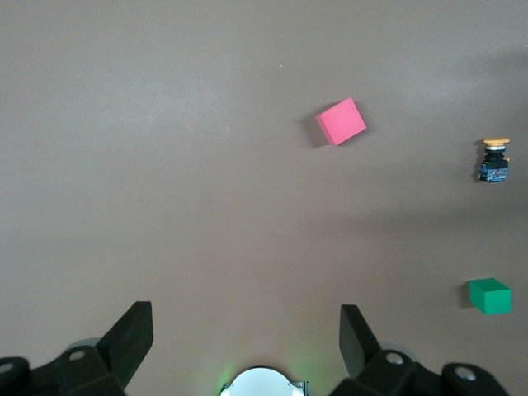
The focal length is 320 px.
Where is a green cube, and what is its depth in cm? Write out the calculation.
Location: (490, 296)
Endpoints: (490, 278), (490, 313)
Span in pixels = 313 - 278 = 35 px
Actual span ~ 7.1 cm
Depth = focal length * actual span / span in pixels = 320 * 7.1 / 35 = 64.9 cm
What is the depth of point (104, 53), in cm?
58.7
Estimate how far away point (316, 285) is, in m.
0.669
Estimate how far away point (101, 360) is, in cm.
10.9
